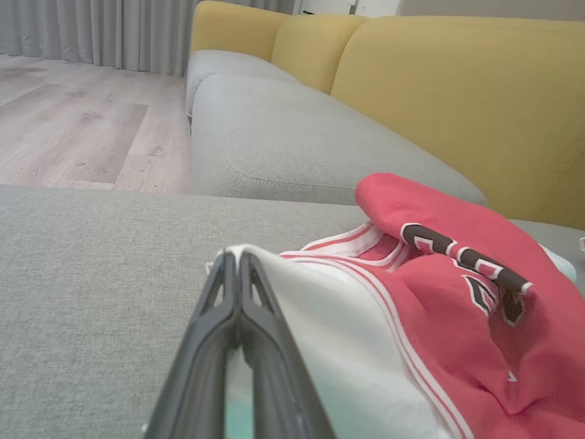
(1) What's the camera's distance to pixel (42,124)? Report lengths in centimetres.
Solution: about 137.3cm
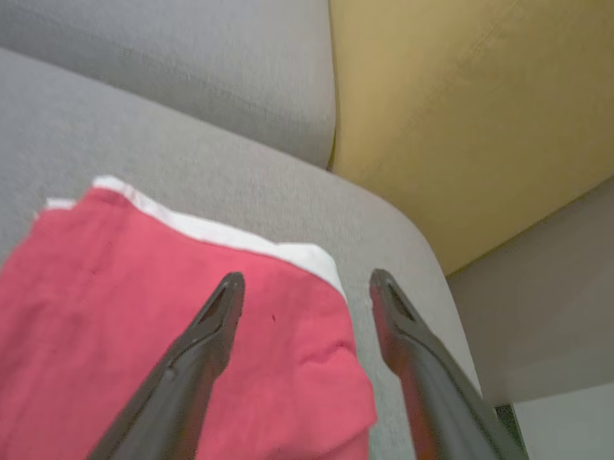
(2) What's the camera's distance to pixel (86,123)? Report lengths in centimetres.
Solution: about 23.0cm
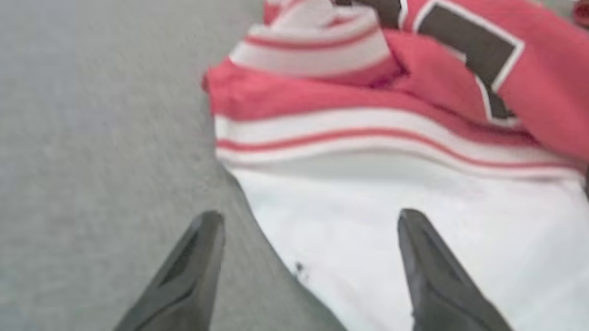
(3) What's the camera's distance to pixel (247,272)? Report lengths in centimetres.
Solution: about 13.9cm
